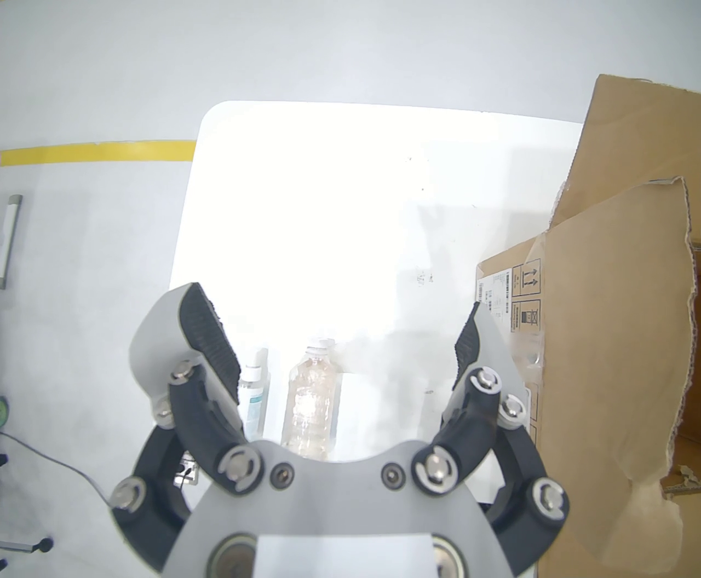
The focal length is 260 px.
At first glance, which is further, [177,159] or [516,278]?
[177,159]

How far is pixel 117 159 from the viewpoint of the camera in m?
1.157

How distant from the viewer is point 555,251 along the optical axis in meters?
0.210

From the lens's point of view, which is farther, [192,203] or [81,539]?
[81,539]

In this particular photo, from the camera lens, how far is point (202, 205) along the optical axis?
1.436 feet

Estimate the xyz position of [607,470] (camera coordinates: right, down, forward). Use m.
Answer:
(0.164, 0.111, 0.144)

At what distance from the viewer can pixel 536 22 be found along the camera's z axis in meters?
1.054

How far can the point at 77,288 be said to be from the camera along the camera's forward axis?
111.1cm

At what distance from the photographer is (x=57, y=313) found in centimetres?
110.9

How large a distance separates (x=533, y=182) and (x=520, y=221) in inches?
2.67

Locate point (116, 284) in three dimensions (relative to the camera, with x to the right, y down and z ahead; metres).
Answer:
(-0.982, -0.028, 1.096)

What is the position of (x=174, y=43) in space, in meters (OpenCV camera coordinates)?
(-0.824, -1.223, 1.181)

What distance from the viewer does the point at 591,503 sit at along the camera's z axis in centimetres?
15.1

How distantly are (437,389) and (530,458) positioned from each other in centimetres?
33.1

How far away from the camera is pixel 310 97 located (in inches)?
43.30

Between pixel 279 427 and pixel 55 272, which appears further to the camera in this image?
pixel 55 272

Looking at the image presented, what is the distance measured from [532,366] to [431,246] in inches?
8.63

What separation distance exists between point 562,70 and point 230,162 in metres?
1.490

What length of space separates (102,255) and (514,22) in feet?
7.020

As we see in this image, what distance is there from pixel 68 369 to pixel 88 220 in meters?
0.681

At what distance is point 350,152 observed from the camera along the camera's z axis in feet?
1.383

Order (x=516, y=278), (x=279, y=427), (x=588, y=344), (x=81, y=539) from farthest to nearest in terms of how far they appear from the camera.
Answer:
(x=81, y=539), (x=279, y=427), (x=516, y=278), (x=588, y=344)

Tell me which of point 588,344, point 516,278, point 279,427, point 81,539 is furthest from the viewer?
point 81,539
